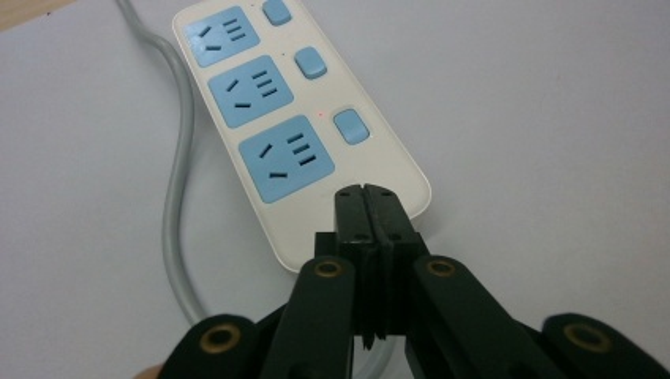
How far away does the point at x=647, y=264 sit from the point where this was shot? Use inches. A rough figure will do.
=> 6in
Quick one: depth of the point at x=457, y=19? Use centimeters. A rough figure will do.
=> 22cm
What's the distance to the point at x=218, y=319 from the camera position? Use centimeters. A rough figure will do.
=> 6cm
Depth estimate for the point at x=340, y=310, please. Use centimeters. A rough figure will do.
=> 6cm
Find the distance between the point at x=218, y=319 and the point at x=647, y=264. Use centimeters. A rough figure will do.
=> 19cm
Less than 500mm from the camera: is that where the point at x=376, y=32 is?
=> yes
